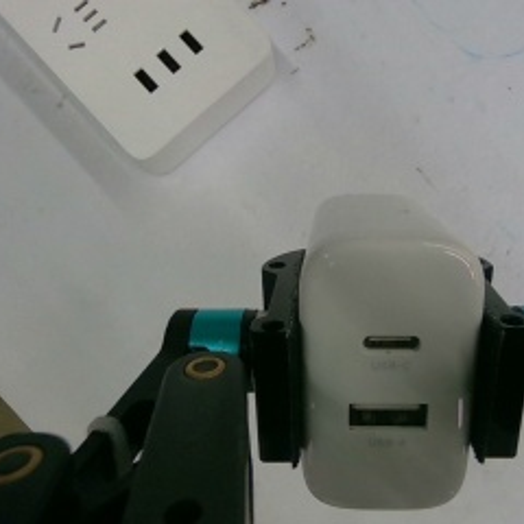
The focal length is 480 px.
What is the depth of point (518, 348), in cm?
7.7
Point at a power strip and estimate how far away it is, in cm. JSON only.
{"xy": [164, 62], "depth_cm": 22.1}
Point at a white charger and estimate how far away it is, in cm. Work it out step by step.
Pixel: (391, 278)
Edge pixels: (304, 351), (474, 351)
Size in the image = 474 − 304 = 170 px
True size ≈ 2.9 cm
Depth = focal length × true size / size in the image = 480 × 2.9 / 170 = 8.2 cm
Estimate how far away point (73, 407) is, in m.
0.24
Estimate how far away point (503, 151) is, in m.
0.26
